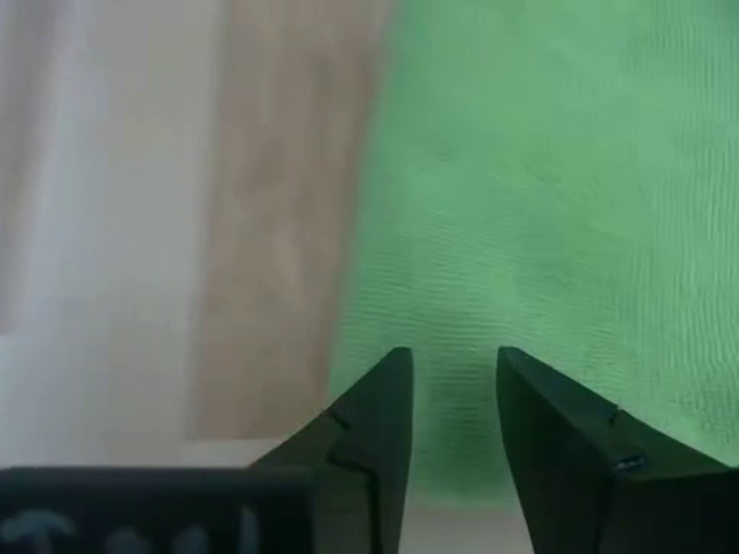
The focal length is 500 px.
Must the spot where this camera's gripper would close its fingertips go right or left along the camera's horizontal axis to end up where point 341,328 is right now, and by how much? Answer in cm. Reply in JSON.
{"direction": "left", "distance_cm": 2.6}

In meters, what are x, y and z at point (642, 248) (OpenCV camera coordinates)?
(0.079, -0.008, 0.139)

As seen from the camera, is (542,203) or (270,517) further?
(542,203)

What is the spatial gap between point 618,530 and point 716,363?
0.10 m

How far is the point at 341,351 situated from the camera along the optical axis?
0.421 feet

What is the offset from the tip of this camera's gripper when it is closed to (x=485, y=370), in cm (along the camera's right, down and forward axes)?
(1.2, 0.5, 1.9)

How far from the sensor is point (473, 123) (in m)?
0.14

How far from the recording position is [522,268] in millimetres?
135

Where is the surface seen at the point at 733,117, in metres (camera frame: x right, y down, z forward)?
(0.116, -0.051, 0.150)

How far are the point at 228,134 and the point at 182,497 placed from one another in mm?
121

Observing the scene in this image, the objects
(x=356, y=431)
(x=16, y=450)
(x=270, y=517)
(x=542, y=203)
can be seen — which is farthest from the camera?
(x=542, y=203)

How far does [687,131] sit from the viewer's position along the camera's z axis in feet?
0.49

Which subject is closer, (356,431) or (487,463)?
(356,431)

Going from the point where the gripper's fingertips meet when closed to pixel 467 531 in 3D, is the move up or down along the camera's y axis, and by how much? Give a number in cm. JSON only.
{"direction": "down", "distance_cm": 4.4}

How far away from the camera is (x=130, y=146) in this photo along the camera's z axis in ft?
0.45

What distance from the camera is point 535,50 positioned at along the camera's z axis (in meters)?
0.15

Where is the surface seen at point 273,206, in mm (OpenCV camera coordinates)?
(-26, -19, 137)

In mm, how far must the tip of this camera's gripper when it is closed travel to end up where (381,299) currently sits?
31

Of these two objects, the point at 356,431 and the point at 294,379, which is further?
the point at 294,379

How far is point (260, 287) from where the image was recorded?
132mm

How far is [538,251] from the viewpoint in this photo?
137 millimetres

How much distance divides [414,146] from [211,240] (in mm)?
61

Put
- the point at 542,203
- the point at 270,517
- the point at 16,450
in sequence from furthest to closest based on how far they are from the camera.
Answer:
the point at 542,203 → the point at 16,450 → the point at 270,517

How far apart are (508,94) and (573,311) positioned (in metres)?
0.07

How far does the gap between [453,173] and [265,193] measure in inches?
2.06

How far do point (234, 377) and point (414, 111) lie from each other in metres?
0.09

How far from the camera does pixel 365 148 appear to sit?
0.14 m
